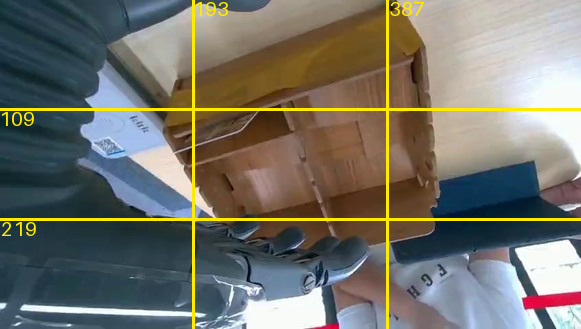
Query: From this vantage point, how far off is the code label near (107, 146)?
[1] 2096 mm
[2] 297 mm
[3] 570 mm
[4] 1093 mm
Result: [2] 297 mm
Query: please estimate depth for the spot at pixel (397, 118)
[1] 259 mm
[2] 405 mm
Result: [1] 259 mm
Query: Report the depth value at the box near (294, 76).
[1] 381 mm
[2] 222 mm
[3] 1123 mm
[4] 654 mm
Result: [2] 222 mm
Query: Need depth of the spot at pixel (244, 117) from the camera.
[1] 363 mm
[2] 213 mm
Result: [2] 213 mm
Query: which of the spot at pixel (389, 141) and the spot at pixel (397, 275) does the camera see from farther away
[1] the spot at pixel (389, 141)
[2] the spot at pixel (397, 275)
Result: [2] the spot at pixel (397, 275)
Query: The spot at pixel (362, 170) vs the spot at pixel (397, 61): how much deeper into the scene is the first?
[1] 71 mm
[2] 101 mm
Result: [2] 101 mm
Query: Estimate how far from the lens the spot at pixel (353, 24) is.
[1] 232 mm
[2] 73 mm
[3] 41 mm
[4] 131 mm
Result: [1] 232 mm
